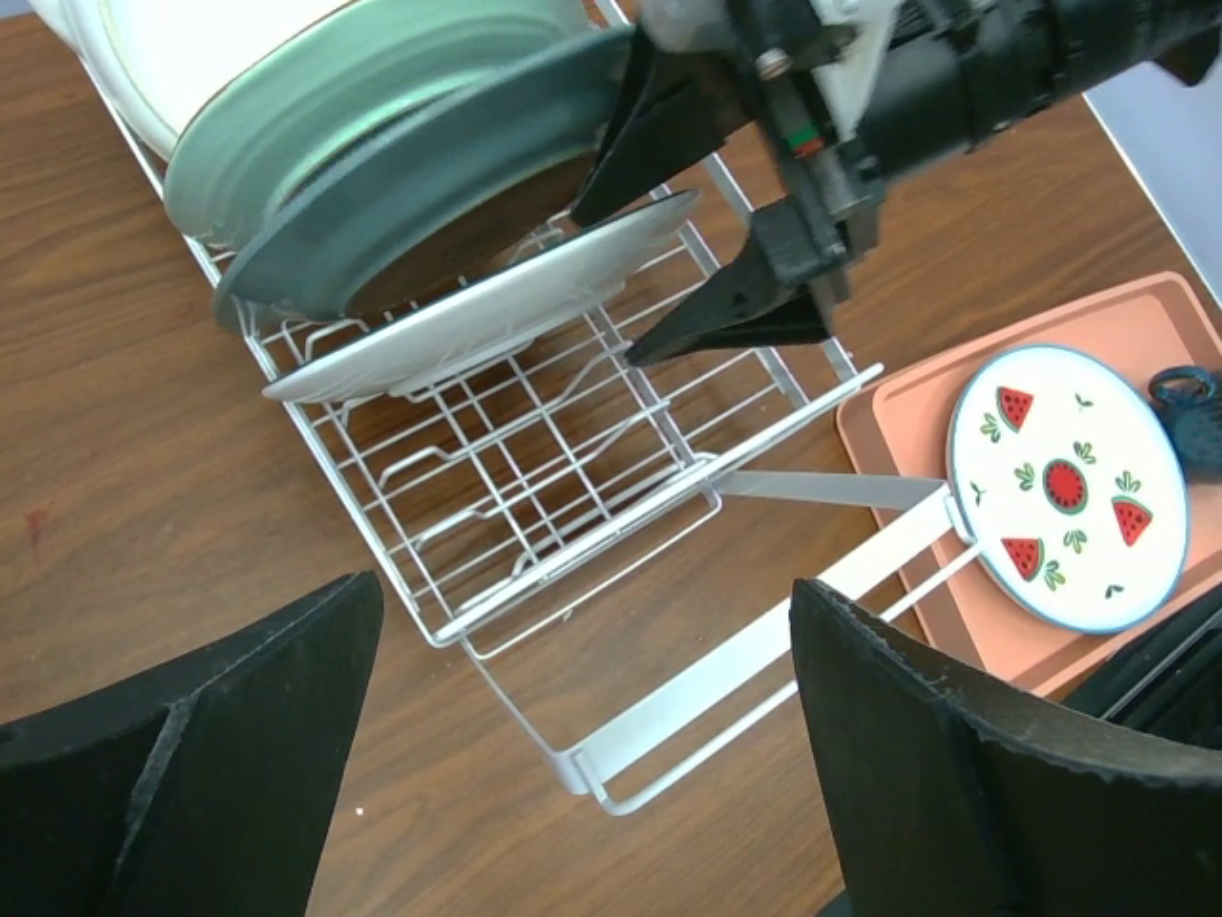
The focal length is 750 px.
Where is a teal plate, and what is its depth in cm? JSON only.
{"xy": [422, 180], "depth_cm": 24.9}
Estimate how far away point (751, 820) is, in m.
0.443
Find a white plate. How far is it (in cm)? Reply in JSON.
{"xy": [482, 323], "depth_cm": 25.7}
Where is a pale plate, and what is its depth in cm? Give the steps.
Position in the image: (1066, 478)
Edge pixels: (1014, 349), (1126, 628)
Size in the image = √((1126 - 1014)² + (628 - 349)²) = 301 px
True size ≈ 20.7 cm
Depth = focal length · true size / size in the image = 750 · 20.7 / 301 = 51.6 cm
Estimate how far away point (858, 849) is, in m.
0.105
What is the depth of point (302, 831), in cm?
11.1
